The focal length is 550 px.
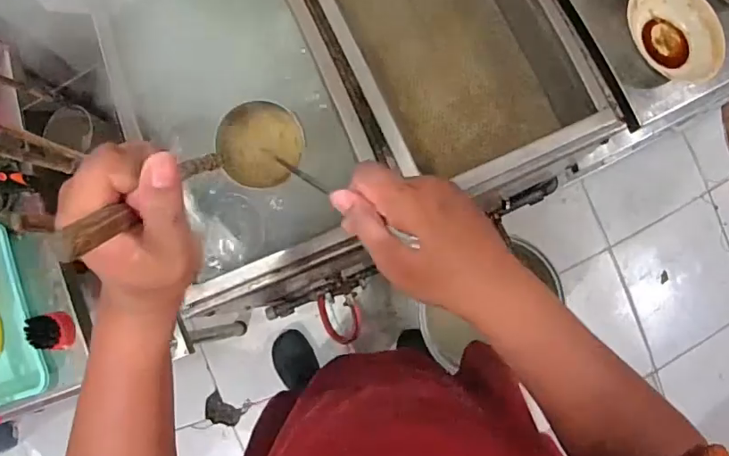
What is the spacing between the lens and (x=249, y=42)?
0.73 metres

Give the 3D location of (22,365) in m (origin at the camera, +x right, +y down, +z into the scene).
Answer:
(-0.498, 0.210, 0.682)

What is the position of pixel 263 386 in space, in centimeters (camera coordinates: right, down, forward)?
(-27.7, 45.0, 149.4)

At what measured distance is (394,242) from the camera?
1.226ft

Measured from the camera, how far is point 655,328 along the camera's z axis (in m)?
1.48

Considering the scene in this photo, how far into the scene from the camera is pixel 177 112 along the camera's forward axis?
0.71 m

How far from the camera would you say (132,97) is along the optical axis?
719mm

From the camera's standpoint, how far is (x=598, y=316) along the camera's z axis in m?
1.55

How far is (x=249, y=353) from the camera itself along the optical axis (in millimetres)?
1522

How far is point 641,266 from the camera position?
4.929 ft

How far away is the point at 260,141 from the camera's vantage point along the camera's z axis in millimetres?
656
